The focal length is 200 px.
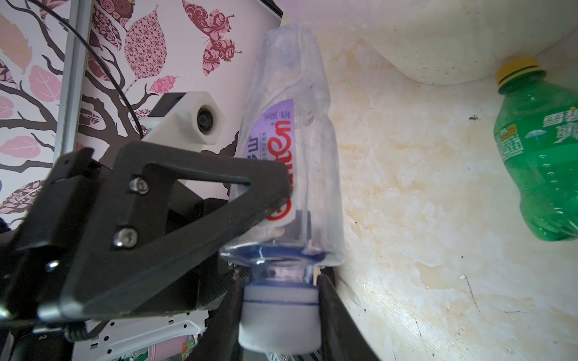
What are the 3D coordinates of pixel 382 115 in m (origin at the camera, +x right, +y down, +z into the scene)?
(0.172, -0.089, 0.342)

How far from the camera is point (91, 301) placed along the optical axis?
6.3cm

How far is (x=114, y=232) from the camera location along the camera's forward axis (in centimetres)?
7.4

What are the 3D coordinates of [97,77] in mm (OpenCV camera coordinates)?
(-432, -209, 480)

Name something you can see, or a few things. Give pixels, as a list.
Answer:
- clear crumpled bottle (290,162)

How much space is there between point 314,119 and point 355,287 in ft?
1.074

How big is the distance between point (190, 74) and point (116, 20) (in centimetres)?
18.2

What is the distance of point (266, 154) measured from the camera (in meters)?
0.097

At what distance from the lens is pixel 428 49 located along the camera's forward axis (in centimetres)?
20.7

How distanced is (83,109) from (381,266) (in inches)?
27.53

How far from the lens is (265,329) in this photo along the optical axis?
72 mm

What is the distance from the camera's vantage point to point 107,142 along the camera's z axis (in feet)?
1.709

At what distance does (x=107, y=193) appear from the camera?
0.264 ft

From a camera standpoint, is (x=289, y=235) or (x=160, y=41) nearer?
(x=289, y=235)

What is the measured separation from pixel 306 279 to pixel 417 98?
327 mm

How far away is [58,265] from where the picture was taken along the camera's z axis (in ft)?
0.241

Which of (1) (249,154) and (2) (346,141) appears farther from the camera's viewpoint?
(2) (346,141)

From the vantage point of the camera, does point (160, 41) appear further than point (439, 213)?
Yes
